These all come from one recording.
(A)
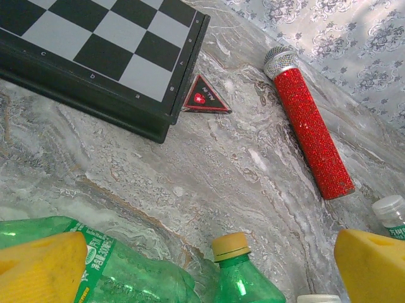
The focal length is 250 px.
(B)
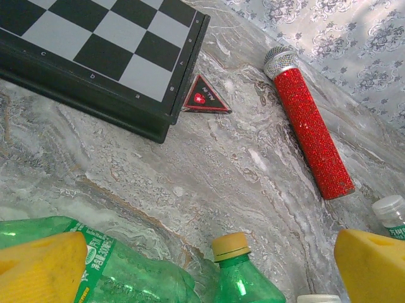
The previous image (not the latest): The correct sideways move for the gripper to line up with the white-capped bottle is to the right.
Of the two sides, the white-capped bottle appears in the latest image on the right.
